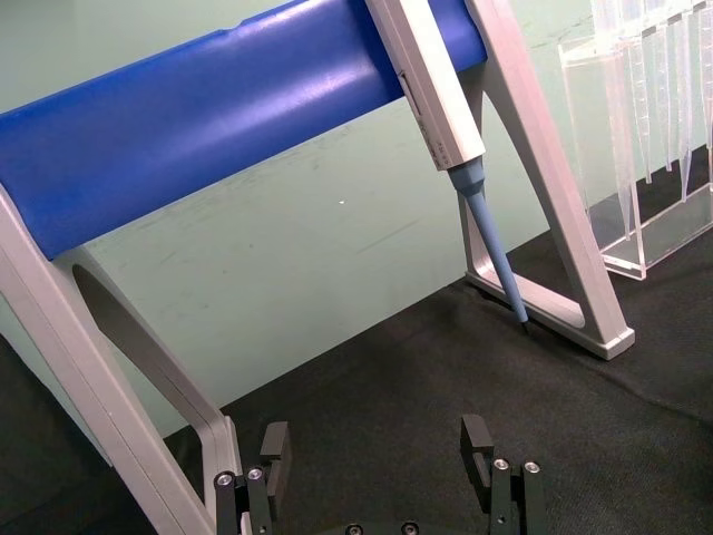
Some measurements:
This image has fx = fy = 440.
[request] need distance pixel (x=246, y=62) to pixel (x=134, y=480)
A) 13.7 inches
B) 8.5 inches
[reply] B) 8.5 inches
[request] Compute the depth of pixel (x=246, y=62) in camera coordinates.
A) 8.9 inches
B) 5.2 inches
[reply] A) 8.9 inches
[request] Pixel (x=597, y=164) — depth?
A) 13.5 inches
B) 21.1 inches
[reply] A) 13.5 inches
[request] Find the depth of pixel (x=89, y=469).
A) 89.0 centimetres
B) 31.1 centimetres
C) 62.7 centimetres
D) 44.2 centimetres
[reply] C) 62.7 centimetres
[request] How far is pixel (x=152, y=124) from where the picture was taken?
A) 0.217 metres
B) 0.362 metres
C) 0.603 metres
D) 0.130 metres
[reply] A) 0.217 metres
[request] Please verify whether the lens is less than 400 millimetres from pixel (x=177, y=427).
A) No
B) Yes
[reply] A) No
